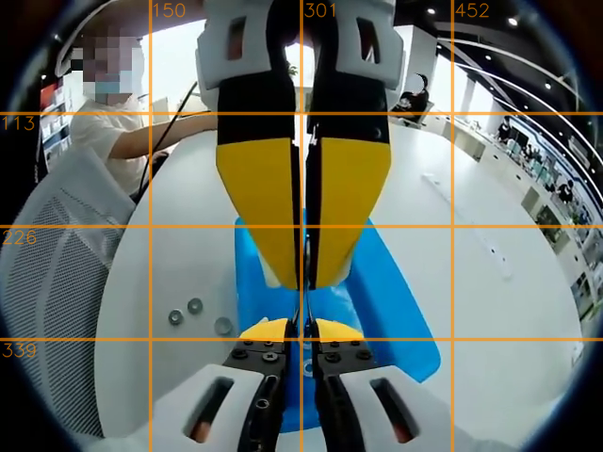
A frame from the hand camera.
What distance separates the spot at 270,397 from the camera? 1.7in
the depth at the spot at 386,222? 10.1in
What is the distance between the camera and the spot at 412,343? 4.4in
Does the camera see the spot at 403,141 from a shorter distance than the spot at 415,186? No
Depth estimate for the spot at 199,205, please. 10.0in
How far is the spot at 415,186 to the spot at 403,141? 12.3in
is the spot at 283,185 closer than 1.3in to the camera No
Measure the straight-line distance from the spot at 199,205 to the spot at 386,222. 10.3in
